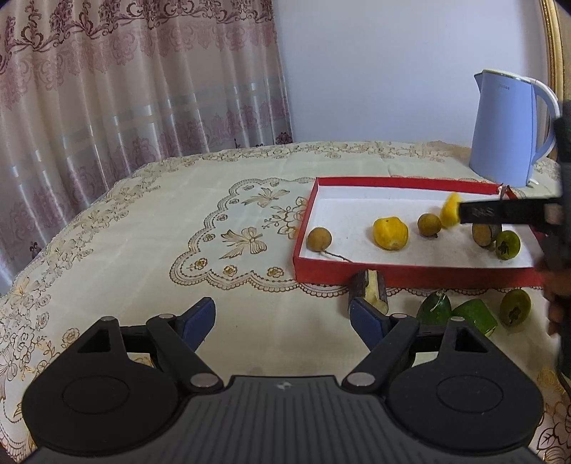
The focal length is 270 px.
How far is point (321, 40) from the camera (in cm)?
100.7
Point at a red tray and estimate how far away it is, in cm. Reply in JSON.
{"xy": [478, 270], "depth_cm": 20.3}
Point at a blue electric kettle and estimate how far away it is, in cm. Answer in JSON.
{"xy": [504, 155], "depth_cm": 37.2}
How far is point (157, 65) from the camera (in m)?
0.77
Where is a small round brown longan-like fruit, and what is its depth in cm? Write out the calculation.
Location: (320, 239)
Edges: (309, 250), (327, 230)
Size in pixels = sqrt((327 - 309)^2 + (250 - 230)^2) = 27 px
Actual size ≈ 3.0 cm
Depth = focal length * actual size / size in pixels = 270 * 3.0 / 27 = 30.0 cm
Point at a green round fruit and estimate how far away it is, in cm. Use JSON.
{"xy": [508, 245], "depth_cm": 22.8}
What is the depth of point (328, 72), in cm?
109.7
